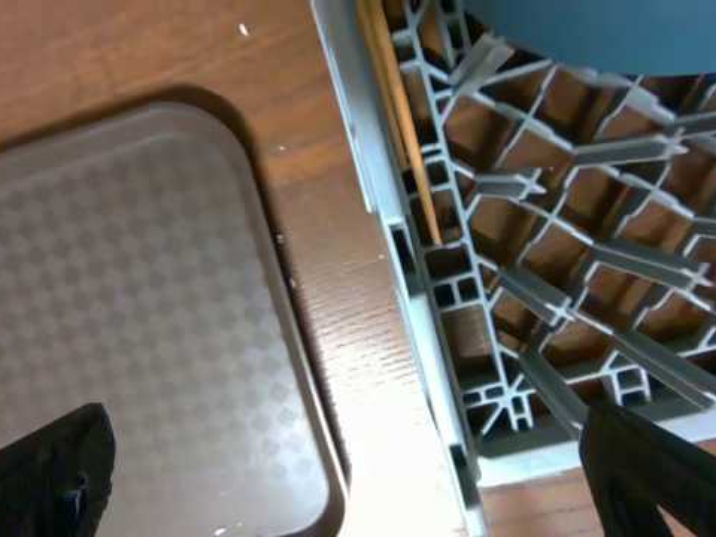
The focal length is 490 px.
(1) The dark blue dish at <639, 36> or the rack at <579, 269>, which one's closer?
Solution: The dark blue dish
(2) Does the gap between the lens and pixel <336, 124> exceed 10 cm? Reply YES or NO.
Solution: YES
(3) Along the viewing direction, how far away is pixel <30, 251>, in centimetres?
Solution: 29.6 cm
